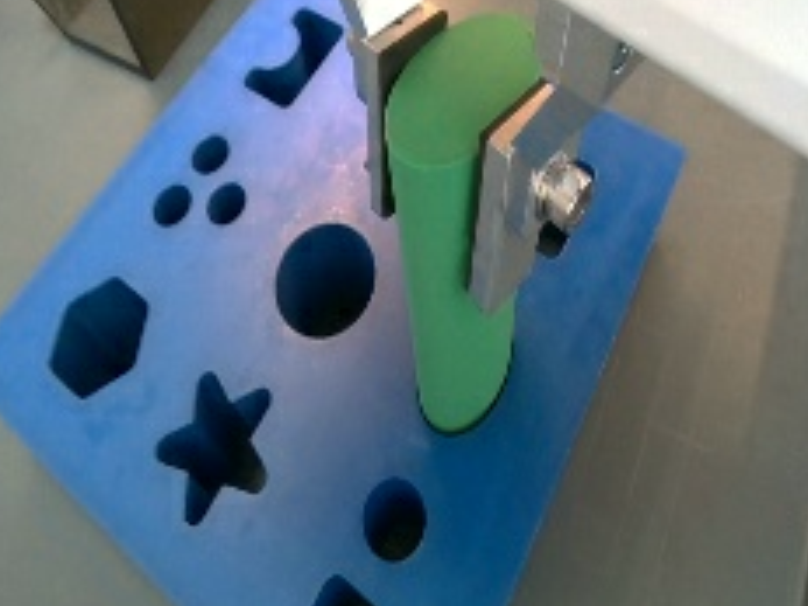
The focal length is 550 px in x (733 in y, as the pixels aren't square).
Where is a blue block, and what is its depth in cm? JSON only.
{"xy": [292, 502], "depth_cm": 19.7}
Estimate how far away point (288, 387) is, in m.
0.214
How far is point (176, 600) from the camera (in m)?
0.187
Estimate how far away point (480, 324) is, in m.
0.165
